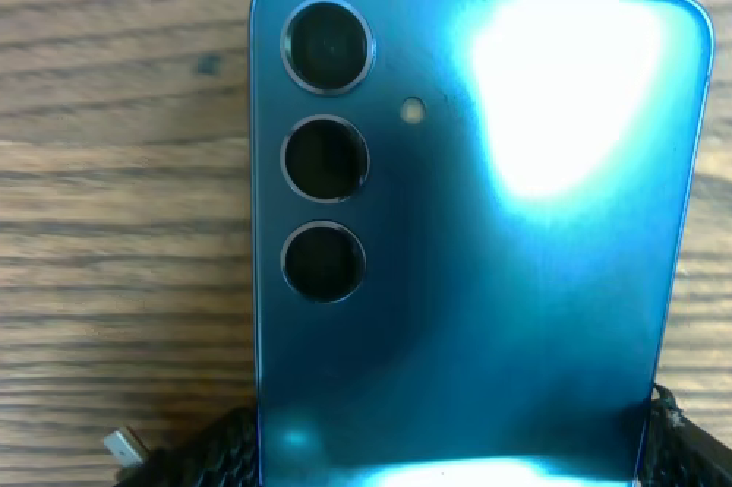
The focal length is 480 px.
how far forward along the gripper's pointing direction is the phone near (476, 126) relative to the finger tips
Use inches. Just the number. 0.4
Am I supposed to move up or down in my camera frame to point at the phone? up
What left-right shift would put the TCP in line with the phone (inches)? 0.3 to the right
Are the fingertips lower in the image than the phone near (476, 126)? yes
